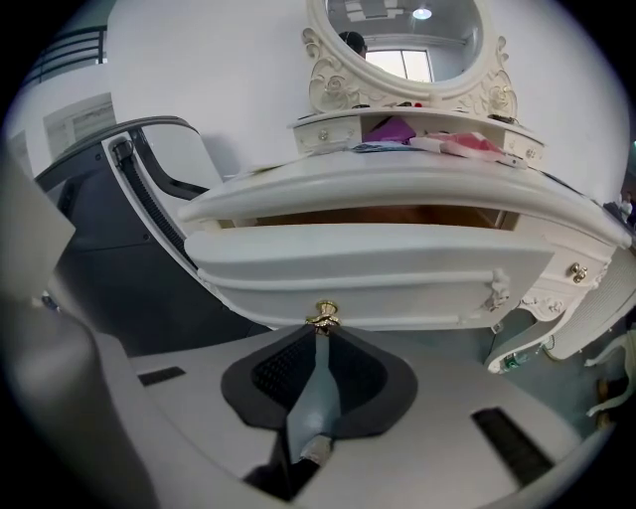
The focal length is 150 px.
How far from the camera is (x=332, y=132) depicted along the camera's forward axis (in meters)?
0.295

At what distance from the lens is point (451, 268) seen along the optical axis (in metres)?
0.099

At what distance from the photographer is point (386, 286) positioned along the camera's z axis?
110 millimetres

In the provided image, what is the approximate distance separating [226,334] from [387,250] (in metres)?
0.567

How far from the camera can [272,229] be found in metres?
0.130

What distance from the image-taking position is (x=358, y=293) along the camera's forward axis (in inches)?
4.64

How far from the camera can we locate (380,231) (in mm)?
107

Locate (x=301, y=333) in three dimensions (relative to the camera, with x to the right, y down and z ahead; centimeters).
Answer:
(-1.2, 5.2, 9.1)

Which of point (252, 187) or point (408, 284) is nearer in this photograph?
point (408, 284)

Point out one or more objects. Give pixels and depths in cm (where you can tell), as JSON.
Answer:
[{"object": "gold knob", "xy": [322, 316]}, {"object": "drawer", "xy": [369, 274], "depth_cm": 10.9}, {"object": "dressing table", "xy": [397, 189], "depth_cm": 9.7}]

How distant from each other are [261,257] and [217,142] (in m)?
0.737

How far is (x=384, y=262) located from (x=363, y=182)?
0.060 m

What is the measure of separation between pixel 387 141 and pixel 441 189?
279 millimetres

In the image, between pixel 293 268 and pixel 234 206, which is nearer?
pixel 293 268

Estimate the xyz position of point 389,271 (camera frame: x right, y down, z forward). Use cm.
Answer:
(5.2, 1.4, 10.6)

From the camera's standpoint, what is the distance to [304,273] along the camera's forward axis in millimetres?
115

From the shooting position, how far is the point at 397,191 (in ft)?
0.323

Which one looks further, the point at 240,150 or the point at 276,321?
the point at 240,150
